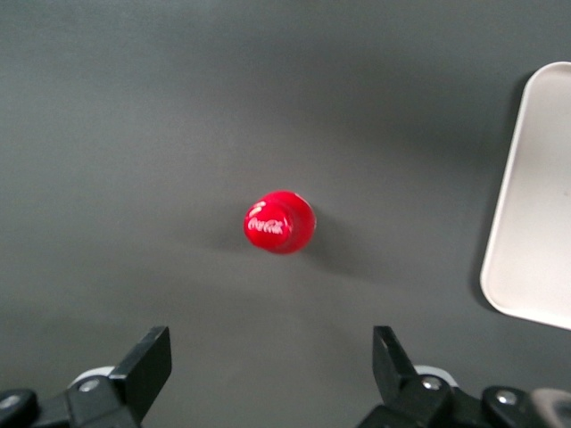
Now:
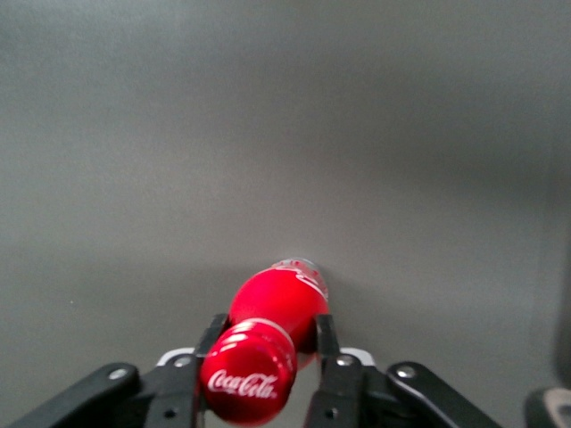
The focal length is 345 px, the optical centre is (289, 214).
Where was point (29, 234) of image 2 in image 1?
[86, 169]
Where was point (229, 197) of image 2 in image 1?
[242, 149]
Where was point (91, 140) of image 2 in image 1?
[136, 99]
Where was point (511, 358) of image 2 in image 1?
[441, 277]
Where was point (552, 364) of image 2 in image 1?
[469, 281]
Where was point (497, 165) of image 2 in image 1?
[443, 136]
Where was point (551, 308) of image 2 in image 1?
[472, 242]
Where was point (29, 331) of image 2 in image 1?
[86, 242]
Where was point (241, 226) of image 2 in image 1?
[250, 170]
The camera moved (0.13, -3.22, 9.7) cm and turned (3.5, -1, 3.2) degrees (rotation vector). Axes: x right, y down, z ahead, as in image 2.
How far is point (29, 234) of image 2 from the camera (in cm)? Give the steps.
In image 1: (86, 169)
Lens distortion: small
Without the rotation = (86, 169) rotated by (-3.5, 1, -3.2) degrees = (93, 202)
Parallax in x = 93 - 29 = 64 px
Pixels from centre = 93 - 289 = -196 px
Depth = (focal length × move right - pixels from centre × move ahead) / parallax = (345 × 0.13 - (-196) × 9.7) / 64 = (44.85 - (-1901.2)) / 64 = 1946.05 / 64 = 30.4 cm
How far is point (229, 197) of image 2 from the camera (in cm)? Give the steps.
In image 1: (242, 149)
Lens distortion: small
Without the rotation = (242, 149) rotated by (-3.5, 1, -3.2) degrees = (246, 173)
Parallax in y = 173 - 197 = -24 px
Pixels from centre = 173 - 214 = -41 px
Depth = (focal length × move down - pixels from centre × move ahead) / parallax = (345 × (-3.22) - (-41) × 9.7) / (-24) = (-1110.9 - (-397.7)) / (-24) = -713.2 / (-24) = 29.7 cm
